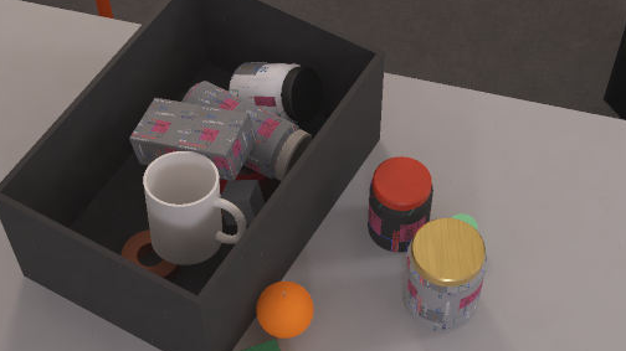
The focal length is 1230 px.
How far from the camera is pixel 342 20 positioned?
2.768 metres

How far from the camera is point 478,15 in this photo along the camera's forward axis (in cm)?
277.4

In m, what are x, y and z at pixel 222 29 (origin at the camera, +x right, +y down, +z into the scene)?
(-0.111, -0.182, 1.535)

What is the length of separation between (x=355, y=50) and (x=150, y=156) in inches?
10.38

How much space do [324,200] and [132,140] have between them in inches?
9.24

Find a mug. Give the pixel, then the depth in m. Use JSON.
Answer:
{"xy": [188, 222], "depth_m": 1.317}

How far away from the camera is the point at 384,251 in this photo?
145.1 cm

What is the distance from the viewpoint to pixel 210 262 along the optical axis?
1442 mm

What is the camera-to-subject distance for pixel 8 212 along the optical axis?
4.297ft

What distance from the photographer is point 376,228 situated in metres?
1.422

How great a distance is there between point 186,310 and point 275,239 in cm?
14.4

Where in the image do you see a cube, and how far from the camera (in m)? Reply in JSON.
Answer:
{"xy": [244, 199], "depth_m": 1.410}

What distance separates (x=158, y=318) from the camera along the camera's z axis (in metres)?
1.309

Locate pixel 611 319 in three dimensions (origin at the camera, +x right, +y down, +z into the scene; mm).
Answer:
(345, 166, 1395)

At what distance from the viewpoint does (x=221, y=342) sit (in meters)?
1.334

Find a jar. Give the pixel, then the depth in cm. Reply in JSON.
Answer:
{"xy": [444, 274], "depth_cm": 129.7}

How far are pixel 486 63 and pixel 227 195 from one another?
138.6cm
